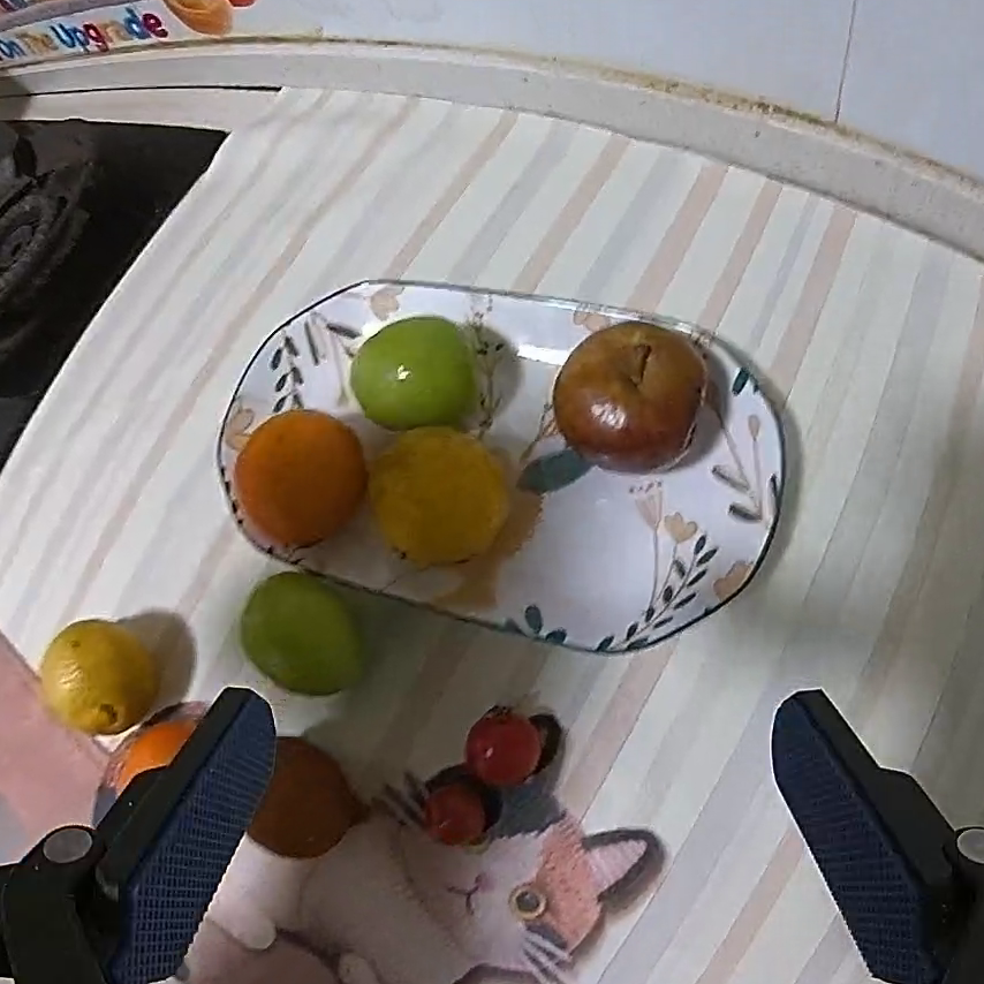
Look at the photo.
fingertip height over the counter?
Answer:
About 179 mm
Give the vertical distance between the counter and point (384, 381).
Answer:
About 53 mm
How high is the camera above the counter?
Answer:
About 311 mm
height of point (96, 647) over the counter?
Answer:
About 53 mm
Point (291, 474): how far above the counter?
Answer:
About 56 mm
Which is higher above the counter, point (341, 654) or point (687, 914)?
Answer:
Point (341, 654)
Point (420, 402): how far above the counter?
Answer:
About 47 mm
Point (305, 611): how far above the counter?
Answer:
About 46 mm
